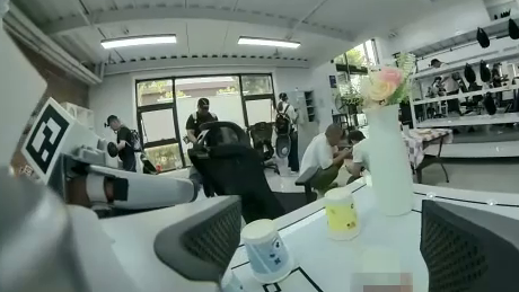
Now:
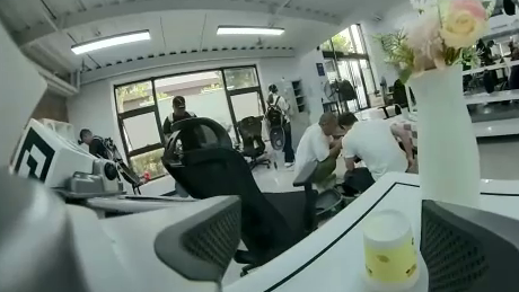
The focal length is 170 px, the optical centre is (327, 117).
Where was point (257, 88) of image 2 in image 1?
[271, 95]
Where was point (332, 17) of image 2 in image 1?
[346, 34]
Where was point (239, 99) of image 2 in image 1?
[253, 105]
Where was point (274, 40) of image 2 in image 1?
[290, 51]
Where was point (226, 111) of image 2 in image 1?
[240, 114]
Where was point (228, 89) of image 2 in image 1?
[243, 94]
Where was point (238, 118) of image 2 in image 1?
[251, 123]
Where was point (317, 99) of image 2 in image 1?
[327, 110]
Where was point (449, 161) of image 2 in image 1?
[384, 165]
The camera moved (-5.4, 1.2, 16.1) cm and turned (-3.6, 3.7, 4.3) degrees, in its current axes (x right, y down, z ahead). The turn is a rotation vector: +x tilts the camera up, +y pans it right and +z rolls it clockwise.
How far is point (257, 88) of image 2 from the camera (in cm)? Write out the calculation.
Same point in image 1: (271, 95)
Lens distortion: small
Corrected for the turn = (271, 95) rotated by (3.6, -3.7, -4.3) degrees = (256, 88)
Parallax in x = 256 - 257 = -1 px, too small to triangulate
Estimated depth: about 455.3 cm
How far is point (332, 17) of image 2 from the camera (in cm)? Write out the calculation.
Same point in image 1: (346, 34)
Lens distortion: too large to triangulate
Estimated depth: about 348.3 cm
